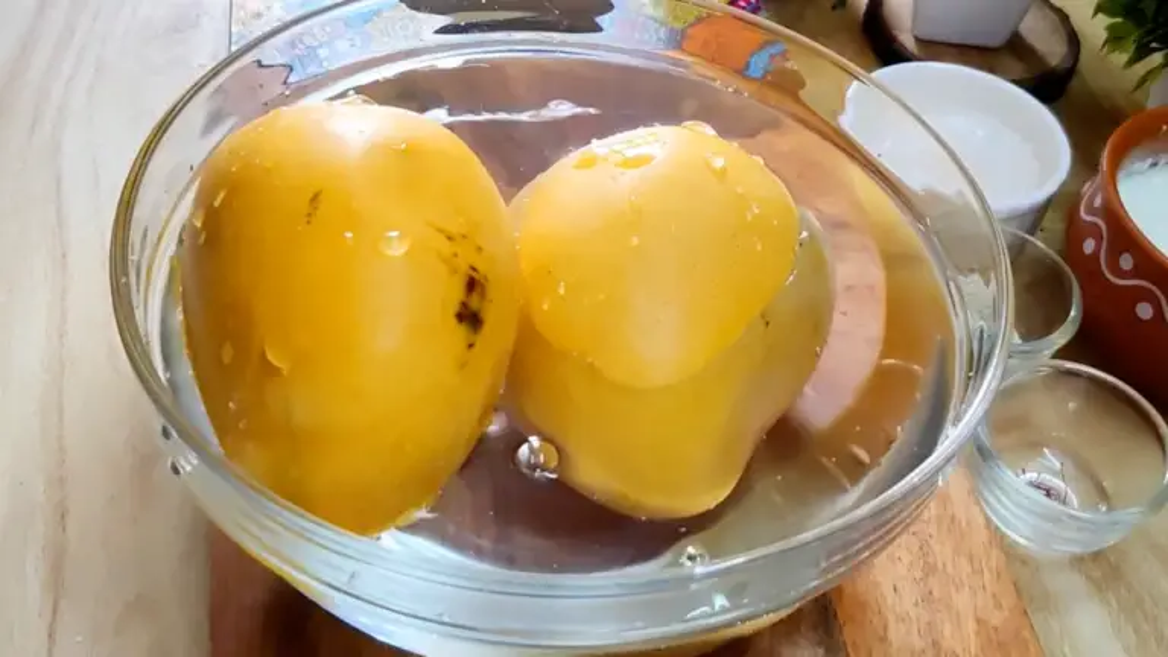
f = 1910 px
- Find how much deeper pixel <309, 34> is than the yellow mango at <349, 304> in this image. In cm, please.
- It's 13.9 centimeters deeper.
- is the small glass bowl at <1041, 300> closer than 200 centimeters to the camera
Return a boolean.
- True
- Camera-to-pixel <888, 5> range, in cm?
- Estimated at 75.9 centimeters.
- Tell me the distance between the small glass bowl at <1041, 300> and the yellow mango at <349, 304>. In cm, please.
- Around 28.4 centimeters.
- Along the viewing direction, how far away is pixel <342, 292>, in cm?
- Roughly 44.3 centimeters.
